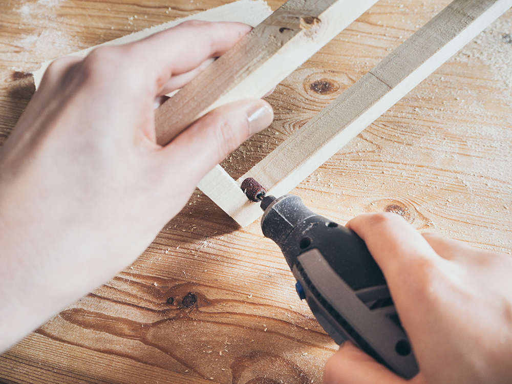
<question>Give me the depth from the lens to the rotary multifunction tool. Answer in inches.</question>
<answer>About 10.2 inches</answer>
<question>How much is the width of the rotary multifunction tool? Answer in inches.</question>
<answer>About 1.8 inches</answer>
